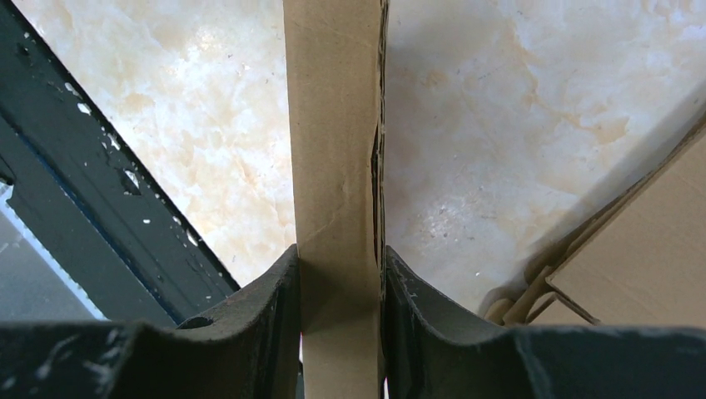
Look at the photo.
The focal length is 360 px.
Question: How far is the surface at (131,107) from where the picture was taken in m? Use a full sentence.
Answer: The z-distance from the camera to the surface at (131,107) is 0.265 m.

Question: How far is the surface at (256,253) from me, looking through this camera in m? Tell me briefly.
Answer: The camera depth at the surface at (256,253) is 0.279 m.

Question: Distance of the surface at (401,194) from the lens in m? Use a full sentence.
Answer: The surface at (401,194) has a depth from the camera of 0.251 m.

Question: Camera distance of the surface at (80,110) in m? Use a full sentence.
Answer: The estimated depth of the surface at (80,110) from the camera is 0.270 m.

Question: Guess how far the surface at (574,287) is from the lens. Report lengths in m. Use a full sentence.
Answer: The range from the camera to the surface at (574,287) is 0.215 m.

